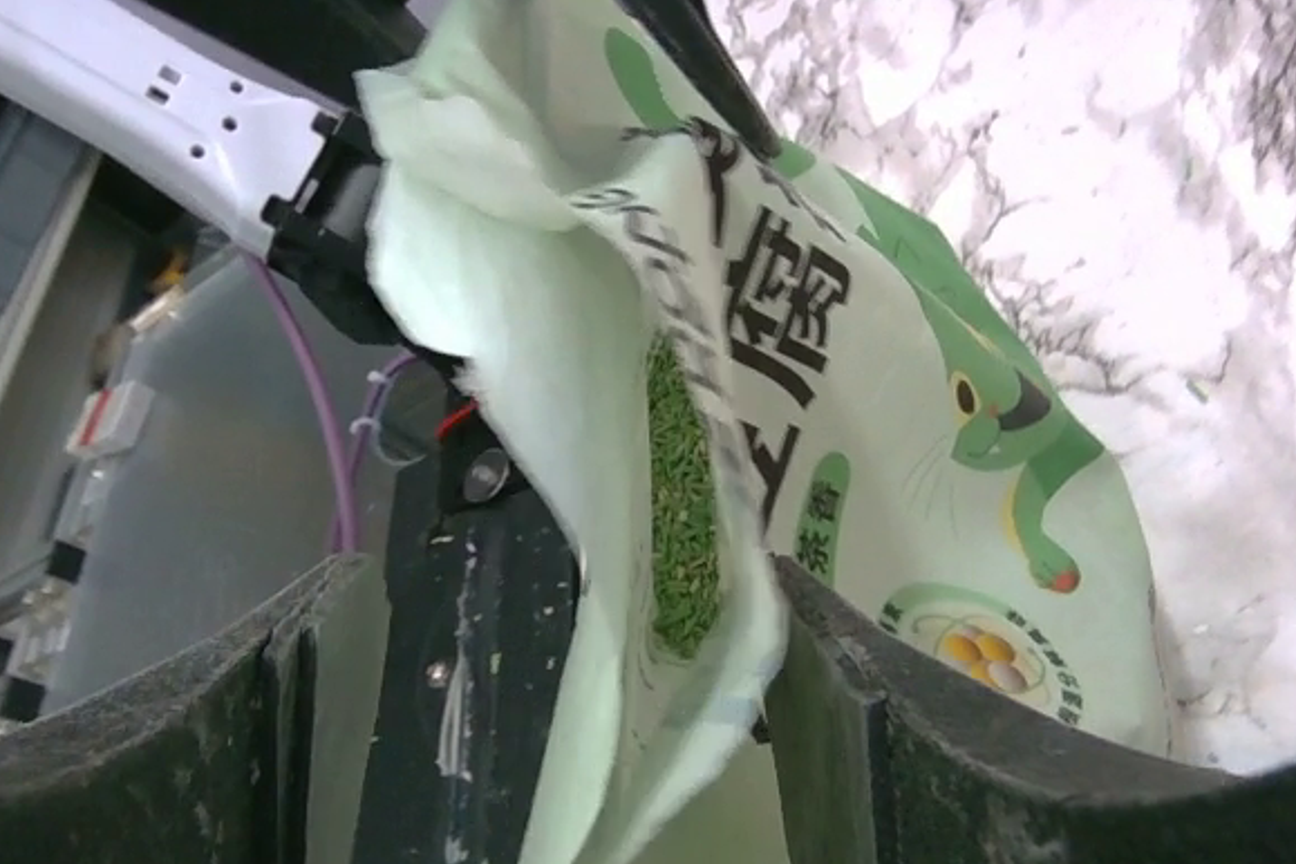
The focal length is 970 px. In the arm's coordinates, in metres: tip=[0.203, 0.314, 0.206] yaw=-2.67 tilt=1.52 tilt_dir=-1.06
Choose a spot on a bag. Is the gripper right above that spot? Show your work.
Bag: at (585, 227)
Going straight down, the gripper lands at: (1001, 839)
Error right in the picture: about 0.031 m (measured parallel to the ground, though from here the point appears left of the landing spot)
Error up in the picture: about 0.025 m
Picture right, in the arm's axes = (cos(yaw), sin(yaw)) = (cos(-2.67), sin(-2.67)) = (-0.891, -0.454)
Picture up, in the arm's axes = (-sin(yaw), cos(yaw)) = (0.454, -0.891)
Move = error right * picture right + error up * picture up = 0.031 * (-0.891, -0.454) + 0.025 * (0.454, -0.891) = (-0.016, -0.036) m
Target = tip + move = (0.203, 0.314) + (-0.016, -0.036) = (0.187, 0.278) m
Length of the move = sqrt((-0.016)^2 + (-0.036)^2) = 0.039 m
Lined up (within 0.02 m)? 0.039 >= 0.02, so no
